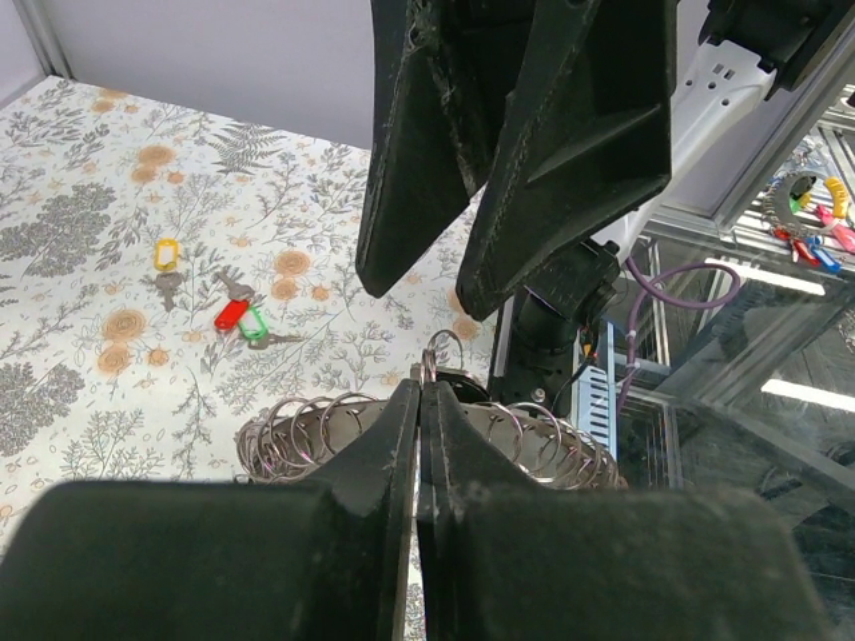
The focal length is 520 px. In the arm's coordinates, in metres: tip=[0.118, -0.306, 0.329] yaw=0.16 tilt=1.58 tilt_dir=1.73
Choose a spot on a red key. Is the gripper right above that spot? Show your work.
Red key: at (227, 321)
Where the gripper would land: (361, 621)
Error right in the image: about -0.157 m
Error up in the image: about 0.264 m
Image right, in the arm's axes = (cos(yaw), sin(yaw)) = (cos(0.16), sin(0.16)) = (0.987, 0.159)
Image up, in the arm's axes = (-sin(yaw), cos(yaw)) = (-0.159, 0.987)
Move = error right * image right + error up * image up = -0.157 * (0.987, 0.159) + 0.264 * (-0.159, 0.987) = (-0.197, 0.236) m
Target = tip + move = (0.118, -0.306) + (-0.197, 0.236) = (-0.079, -0.070) m
Distance to move = sqrt((-0.197)^2 + 0.236^2) = 0.307 m
Lined up (within 0.02 m)? 0.307 >= 0.02, so no
